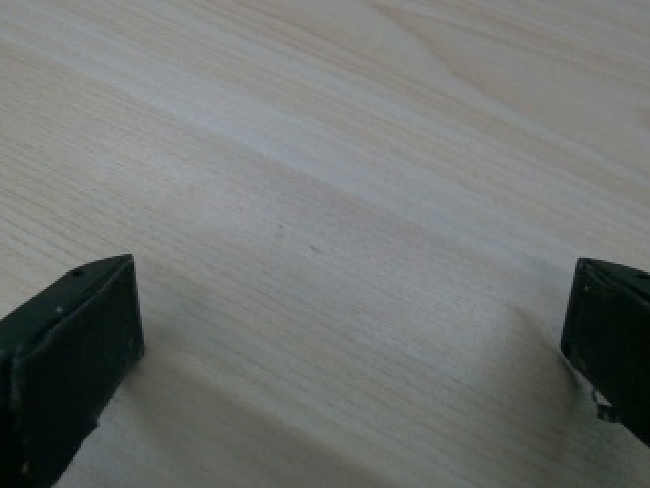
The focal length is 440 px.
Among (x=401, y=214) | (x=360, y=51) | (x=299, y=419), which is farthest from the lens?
(x=360, y=51)

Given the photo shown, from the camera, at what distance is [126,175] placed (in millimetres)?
116

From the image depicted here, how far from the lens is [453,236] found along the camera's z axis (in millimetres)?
113

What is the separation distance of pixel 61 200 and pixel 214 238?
42 millimetres

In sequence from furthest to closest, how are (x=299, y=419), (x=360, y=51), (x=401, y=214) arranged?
1. (x=360, y=51)
2. (x=401, y=214)
3. (x=299, y=419)

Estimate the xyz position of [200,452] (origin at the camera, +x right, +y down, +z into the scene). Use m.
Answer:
(-0.026, 0.043, 0.090)

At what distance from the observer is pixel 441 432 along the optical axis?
0.094 metres

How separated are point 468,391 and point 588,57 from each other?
113 millimetres

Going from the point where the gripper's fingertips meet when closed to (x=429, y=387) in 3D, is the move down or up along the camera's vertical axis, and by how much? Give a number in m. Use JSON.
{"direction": "down", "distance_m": 0.025}

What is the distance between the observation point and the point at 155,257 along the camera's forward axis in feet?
0.351

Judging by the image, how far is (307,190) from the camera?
117mm

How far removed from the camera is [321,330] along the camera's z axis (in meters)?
0.101

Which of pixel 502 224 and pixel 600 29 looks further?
pixel 600 29

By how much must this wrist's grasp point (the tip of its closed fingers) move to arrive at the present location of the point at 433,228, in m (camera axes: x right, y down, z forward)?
(0.022, -0.010, 0.001)

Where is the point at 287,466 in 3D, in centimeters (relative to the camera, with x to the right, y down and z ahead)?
(-0.8, 4.5, 9.0)

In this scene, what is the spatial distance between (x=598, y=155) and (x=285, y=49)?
0.317 feet

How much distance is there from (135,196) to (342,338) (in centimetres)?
6.5

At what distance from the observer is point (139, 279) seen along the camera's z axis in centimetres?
10.4

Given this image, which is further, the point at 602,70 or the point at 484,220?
the point at 602,70

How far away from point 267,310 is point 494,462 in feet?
0.190

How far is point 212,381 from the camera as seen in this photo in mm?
96

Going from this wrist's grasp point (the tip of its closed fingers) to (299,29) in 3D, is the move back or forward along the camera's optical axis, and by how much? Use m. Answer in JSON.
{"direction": "forward", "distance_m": 0.029}

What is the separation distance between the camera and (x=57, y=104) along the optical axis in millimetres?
125

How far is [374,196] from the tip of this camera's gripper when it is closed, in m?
0.021

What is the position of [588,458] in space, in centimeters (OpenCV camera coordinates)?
(5.5, 4.5, 9.3)

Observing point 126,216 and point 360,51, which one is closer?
point 126,216

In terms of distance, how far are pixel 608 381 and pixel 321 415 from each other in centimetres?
5.4
